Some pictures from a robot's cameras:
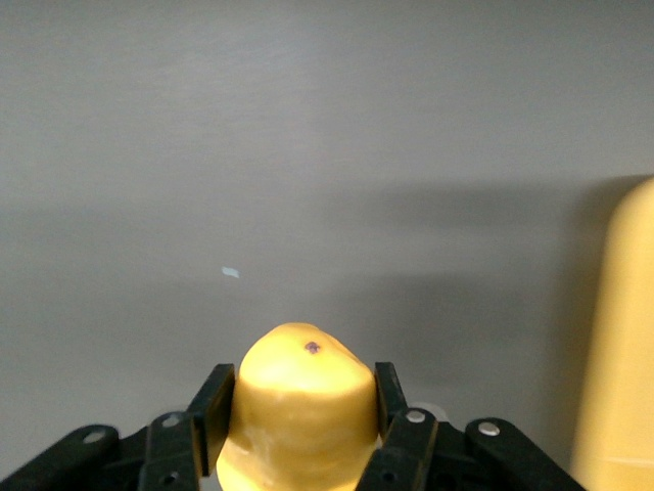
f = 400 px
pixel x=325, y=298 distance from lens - 305 mm.
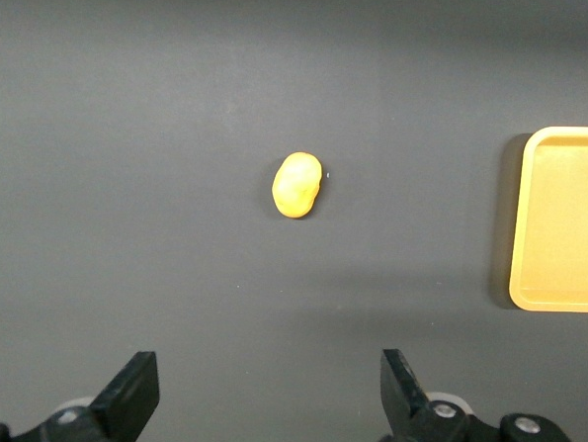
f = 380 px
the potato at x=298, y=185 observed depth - 526 mm.
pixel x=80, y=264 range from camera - 600 mm.
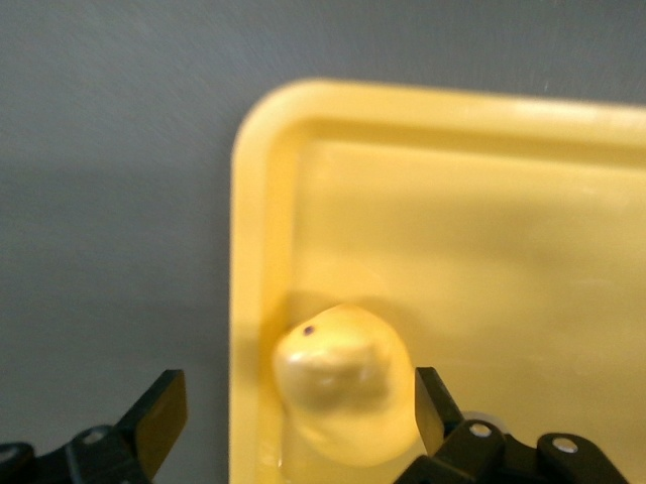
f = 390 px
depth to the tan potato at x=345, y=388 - 179 mm.
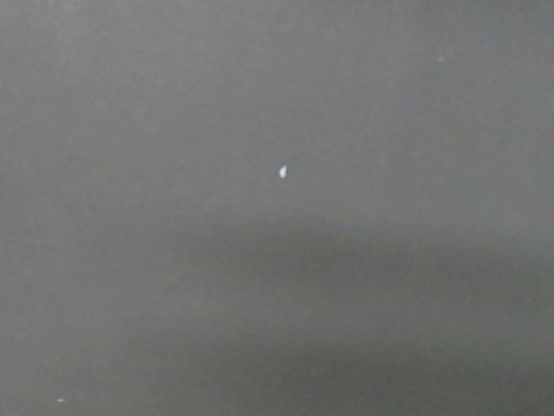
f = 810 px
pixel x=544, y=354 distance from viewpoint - 559 mm.
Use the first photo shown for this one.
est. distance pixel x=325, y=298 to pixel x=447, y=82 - 173 mm.
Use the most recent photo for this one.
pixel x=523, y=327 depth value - 554 mm.
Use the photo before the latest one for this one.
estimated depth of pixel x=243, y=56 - 188 mm.
